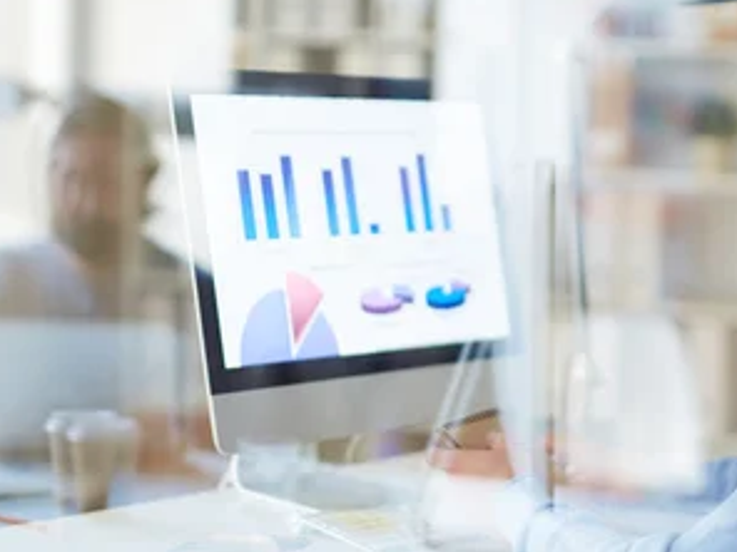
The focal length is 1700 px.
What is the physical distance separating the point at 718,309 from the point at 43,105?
132 centimetres

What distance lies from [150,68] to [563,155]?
0.91 m

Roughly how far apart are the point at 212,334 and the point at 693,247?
1.69 m

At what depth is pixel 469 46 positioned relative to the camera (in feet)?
9.52

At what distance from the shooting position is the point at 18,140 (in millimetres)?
3495

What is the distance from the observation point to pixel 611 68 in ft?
9.94

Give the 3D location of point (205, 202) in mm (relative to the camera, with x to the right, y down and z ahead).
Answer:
(-150, -67, 1577)

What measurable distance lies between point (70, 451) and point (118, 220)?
148 cm

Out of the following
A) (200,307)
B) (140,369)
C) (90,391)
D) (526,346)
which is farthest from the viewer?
(140,369)

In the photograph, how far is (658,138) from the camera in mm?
3114

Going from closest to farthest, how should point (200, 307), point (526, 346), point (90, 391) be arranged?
point (200, 307), point (526, 346), point (90, 391)

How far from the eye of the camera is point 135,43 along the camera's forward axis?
3359mm

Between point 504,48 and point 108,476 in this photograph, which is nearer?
point 108,476

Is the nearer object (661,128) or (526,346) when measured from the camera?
(526,346)

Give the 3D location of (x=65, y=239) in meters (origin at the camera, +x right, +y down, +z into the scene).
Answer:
(-0.52, -0.06, 2.93)

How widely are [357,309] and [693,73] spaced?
59.5 inches

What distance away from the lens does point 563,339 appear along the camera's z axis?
234 cm

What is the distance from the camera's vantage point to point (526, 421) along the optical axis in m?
1.82

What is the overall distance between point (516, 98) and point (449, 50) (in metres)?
0.29

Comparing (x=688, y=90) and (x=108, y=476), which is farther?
(x=688, y=90)

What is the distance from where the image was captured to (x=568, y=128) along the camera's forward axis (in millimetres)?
2996

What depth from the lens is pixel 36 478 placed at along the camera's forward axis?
185 centimetres

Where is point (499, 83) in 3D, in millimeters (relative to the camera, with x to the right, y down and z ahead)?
(214, -315, 2785)
